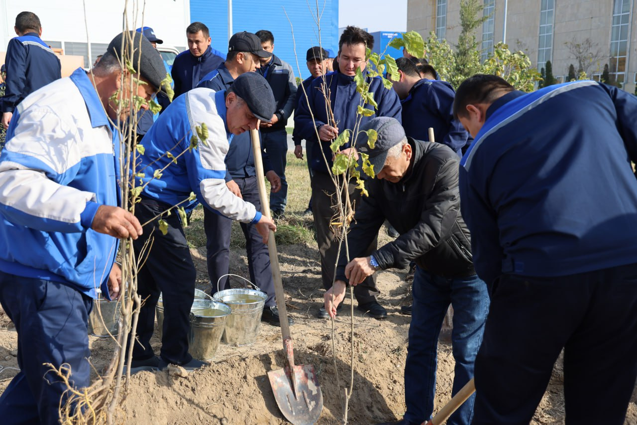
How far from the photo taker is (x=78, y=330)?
2.25m

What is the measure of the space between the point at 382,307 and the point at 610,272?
3093mm

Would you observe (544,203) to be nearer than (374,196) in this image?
Yes

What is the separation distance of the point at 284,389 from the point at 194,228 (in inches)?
151

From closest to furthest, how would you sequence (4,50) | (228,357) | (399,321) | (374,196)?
(374,196), (228,357), (399,321), (4,50)

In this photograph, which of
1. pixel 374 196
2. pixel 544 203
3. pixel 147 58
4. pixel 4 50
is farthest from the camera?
pixel 4 50

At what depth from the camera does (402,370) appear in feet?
12.9

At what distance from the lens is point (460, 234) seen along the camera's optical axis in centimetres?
302

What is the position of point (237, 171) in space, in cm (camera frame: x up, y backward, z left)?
(33, -461, 65)

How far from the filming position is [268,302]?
4.80 metres

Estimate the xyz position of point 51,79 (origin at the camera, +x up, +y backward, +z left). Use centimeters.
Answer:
(153, -661, 308)

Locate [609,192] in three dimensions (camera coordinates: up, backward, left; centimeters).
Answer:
(7, -203, -103)

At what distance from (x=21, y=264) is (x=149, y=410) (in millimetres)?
1499

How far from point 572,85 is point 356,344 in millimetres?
2412

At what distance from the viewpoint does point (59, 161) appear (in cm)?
204

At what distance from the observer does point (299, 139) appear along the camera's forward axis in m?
5.68

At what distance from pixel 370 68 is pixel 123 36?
1.37 m

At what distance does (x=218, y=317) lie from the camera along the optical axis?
389 centimetres

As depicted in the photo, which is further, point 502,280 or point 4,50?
point 4,50

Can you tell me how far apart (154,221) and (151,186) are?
220mm

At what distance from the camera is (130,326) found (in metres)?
2.32

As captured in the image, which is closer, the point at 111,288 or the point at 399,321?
the point at 111,288

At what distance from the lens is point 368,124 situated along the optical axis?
301 centimetres
